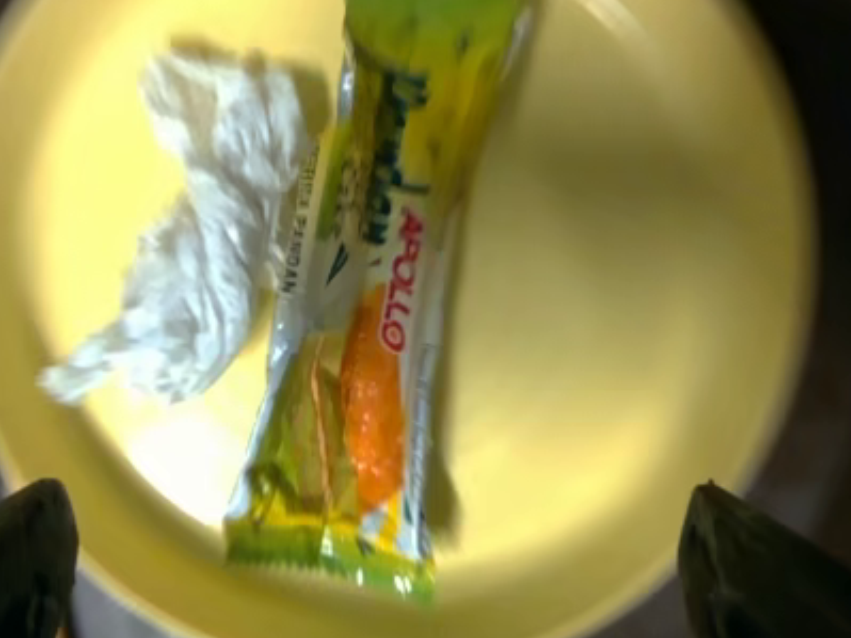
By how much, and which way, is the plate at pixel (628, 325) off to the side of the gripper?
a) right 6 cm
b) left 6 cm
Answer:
a
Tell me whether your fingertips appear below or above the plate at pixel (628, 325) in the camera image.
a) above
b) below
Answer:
b
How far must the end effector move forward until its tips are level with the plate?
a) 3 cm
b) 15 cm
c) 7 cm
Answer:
c
